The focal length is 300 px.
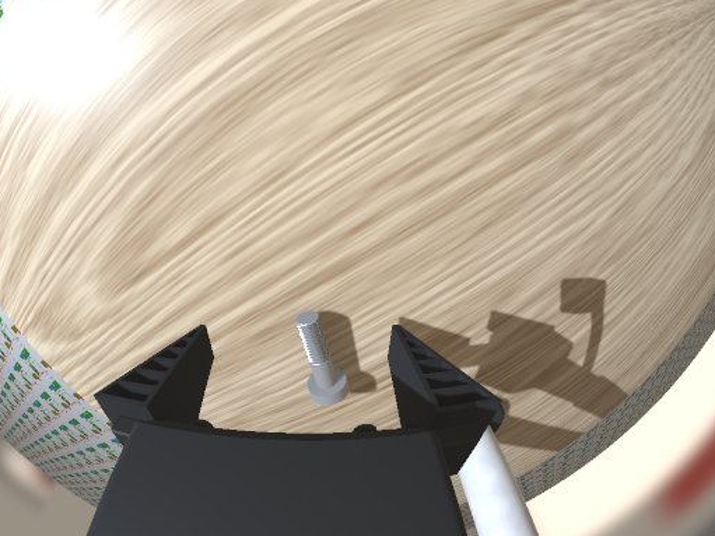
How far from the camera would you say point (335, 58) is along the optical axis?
0.14m

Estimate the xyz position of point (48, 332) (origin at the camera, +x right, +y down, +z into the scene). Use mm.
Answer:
(-302, 69, 182)

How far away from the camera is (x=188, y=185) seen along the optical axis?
15.7 cm

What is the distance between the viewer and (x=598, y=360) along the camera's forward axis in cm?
30.9

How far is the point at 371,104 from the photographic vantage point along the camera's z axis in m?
0.15

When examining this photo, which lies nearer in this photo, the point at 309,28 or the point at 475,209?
the point at 309,28

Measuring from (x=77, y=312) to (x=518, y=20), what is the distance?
410mm

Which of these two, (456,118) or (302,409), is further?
(302,409)

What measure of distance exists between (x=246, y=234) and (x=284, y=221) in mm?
25

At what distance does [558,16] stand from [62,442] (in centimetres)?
301.8

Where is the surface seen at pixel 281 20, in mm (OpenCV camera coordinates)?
(-37, -137, 124)

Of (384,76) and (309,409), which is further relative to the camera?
(309,409)

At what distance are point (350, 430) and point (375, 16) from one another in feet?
1.11

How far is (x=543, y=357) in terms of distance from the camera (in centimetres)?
27.5

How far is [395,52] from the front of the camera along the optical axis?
14.2 centimetres

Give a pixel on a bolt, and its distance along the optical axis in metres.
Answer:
(321,363), 0.200 metres

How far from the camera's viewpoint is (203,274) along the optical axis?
183mm

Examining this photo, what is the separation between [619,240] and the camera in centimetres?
22.7
